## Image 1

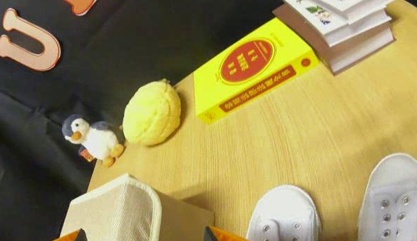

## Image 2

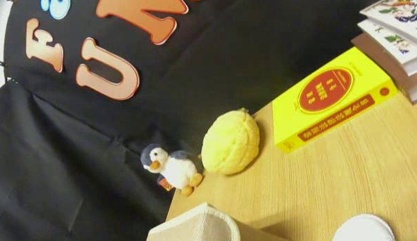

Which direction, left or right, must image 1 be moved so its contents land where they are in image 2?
right
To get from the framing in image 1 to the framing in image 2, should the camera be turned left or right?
left
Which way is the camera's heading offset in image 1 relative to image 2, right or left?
right
